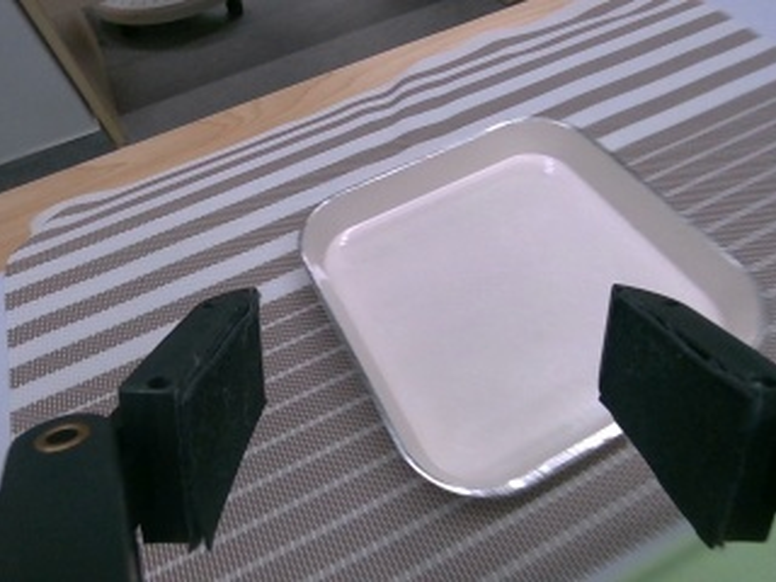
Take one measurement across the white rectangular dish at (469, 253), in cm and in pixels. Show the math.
Real size ≈ 14.9 cm
Edge pixels: (364, 375), (678, 215)
Apparent size = √((678 - 364)² + (375 - 215)²) = 352 px
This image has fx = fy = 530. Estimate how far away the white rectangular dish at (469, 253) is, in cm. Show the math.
Depth = focal length × real size / apparent size = 530 × 14.9 / 352 = 22.4 cm
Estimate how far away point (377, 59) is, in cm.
37.7
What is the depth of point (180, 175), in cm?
31.3
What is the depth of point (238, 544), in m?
0.182
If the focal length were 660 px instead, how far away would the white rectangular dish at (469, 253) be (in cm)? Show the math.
Depth = focal length × real size / apparent size = 660 × 14.9 / 352 = 27.9 cm
